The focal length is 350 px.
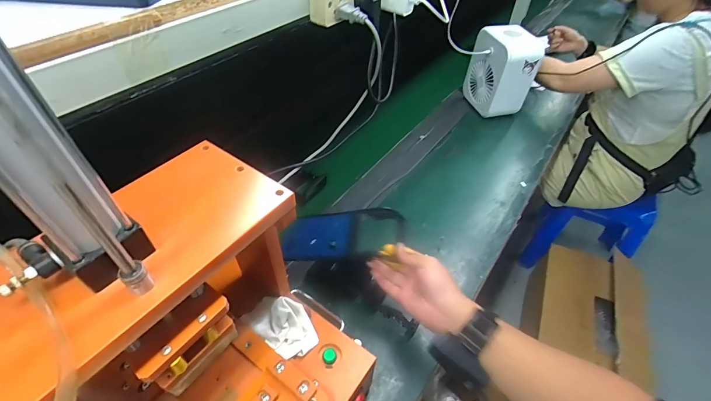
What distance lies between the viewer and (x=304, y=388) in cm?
37.5

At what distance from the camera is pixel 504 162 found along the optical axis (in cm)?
97.4

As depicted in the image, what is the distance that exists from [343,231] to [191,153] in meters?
0.271

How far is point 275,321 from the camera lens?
1.419 feet

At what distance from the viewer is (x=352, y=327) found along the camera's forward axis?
596 mm

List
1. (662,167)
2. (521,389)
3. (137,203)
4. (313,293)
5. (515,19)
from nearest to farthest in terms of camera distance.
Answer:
(137,203) < (521,389) < (313,293) < (662,167) < (515,19)

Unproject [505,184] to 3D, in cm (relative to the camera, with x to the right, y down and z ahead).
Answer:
(37.8, -4.0, 88.0)

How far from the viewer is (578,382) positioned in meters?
0.403

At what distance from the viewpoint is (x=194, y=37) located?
0.359m

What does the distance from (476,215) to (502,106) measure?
0.455m

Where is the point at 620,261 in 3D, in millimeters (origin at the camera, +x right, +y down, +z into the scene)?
(1060, 241, 1401)

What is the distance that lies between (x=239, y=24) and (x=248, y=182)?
0.683 feet

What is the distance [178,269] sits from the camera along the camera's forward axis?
25.0cm

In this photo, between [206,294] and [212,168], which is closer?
[206,294]

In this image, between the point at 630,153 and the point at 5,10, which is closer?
the point at 5,10

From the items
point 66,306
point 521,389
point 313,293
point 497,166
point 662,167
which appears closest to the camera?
point 66,306

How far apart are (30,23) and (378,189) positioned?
0.620 m

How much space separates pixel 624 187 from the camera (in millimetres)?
1309

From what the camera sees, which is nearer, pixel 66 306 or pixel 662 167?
pixel 66 306

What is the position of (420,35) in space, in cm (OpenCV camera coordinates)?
(19.6, -50.0, 106.3)

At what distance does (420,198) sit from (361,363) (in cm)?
46.1

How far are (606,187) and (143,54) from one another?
150.4cm

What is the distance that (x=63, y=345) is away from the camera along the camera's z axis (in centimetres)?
20.2
